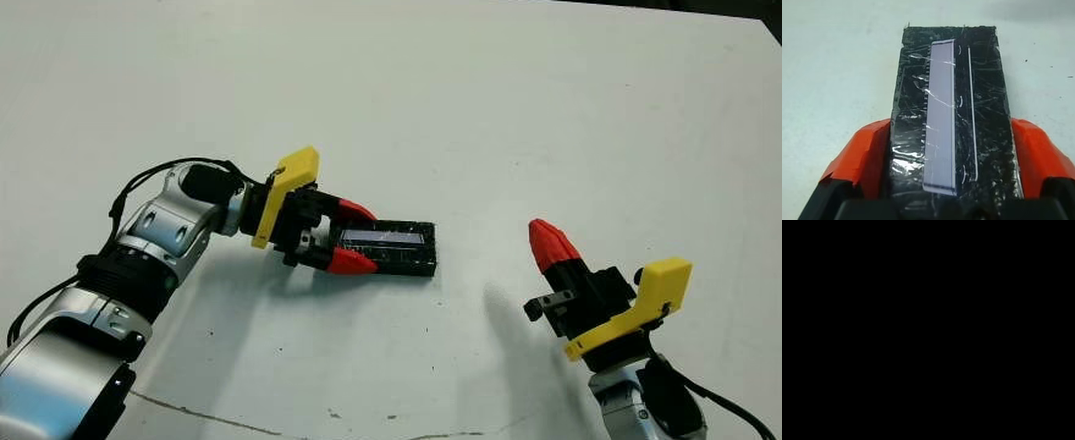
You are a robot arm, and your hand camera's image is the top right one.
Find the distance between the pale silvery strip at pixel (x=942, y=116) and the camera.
It's roughly 118 millimetres from the lens.
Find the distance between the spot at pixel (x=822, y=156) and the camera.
It's roughly 135 millimetres from the lens.
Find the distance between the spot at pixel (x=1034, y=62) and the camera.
It's roughly 174 millimetres from the lens.
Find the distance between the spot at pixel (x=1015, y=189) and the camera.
It's roughly 91 millimetres from the lens.
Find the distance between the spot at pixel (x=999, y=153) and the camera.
It's roughly 102 millimetres from the lens.
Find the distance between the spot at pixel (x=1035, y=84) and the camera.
It's roughly 162 millimetres from the lens.
